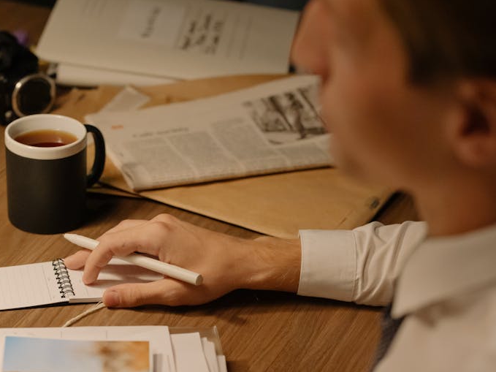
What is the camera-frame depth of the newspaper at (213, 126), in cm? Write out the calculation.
Opposite edges: (109, 160), (321, 120)
Physical size parallel to the image plane ≈ 33.3 cm
Size in the image = √((321 − 109)² + (160 − 120)²) = 216 px
Focal length ≈ 900 px
Depth = focal length × physical size ÷ size in the image = 900 × 33.3 ÷ 216 = 138.7 cm
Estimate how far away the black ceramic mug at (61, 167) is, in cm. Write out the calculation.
Opposite edges: (54, 114), (54, 234)
Physical size parallel to the image plane ≈ 15.3 cm
Size in the image = 234 − 114 = 120 px
Depth = focal length × physical size ÷ size in the image = 900 × 15.3 ÷ 120 = 114.8 cm
